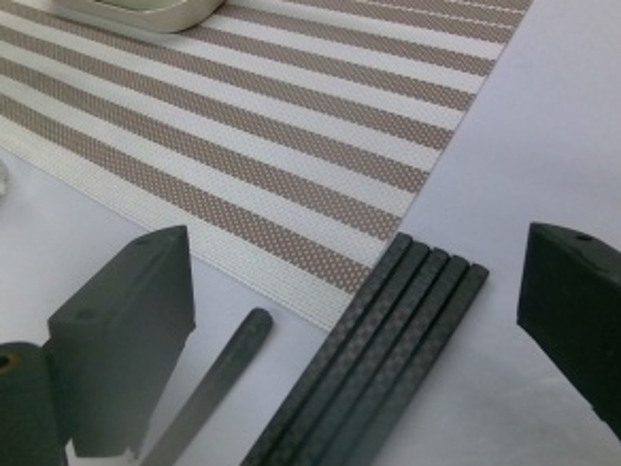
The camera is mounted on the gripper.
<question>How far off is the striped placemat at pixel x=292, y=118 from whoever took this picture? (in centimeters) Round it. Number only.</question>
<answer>20</answer>
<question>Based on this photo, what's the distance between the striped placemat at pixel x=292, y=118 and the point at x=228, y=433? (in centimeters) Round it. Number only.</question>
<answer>13</answer>
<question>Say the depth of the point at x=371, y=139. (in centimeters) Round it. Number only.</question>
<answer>19</answer>
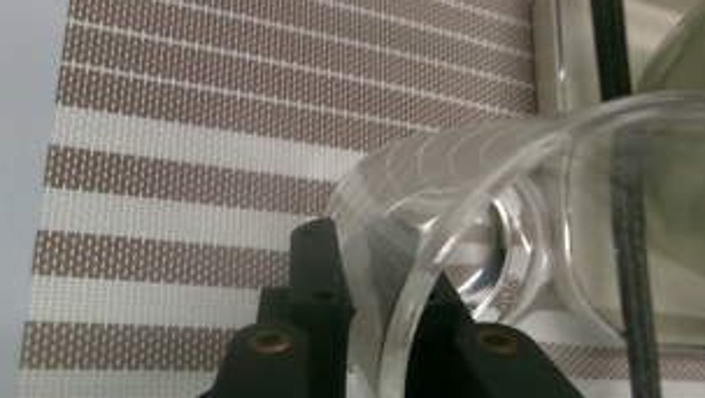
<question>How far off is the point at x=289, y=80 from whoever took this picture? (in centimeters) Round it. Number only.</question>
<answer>16</answer>
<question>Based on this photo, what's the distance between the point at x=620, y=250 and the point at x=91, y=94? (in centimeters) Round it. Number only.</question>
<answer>17</answer>
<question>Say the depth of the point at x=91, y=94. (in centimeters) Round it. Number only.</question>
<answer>13</answer>
